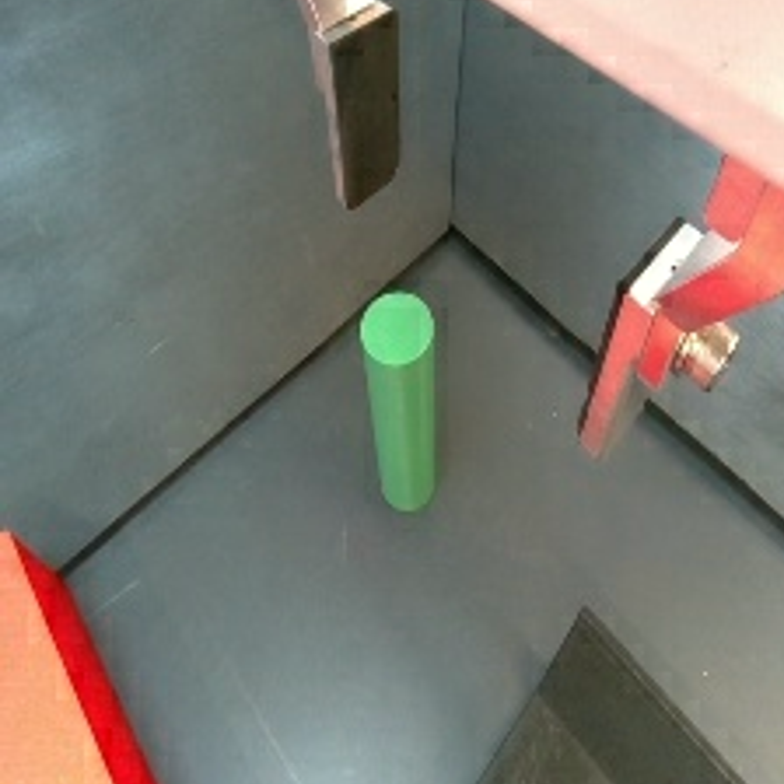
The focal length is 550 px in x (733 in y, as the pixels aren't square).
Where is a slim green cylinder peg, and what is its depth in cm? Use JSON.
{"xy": [400, 327], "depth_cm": 24.4}
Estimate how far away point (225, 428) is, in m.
0.34
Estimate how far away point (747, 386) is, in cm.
30.9
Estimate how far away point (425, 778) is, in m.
0.25
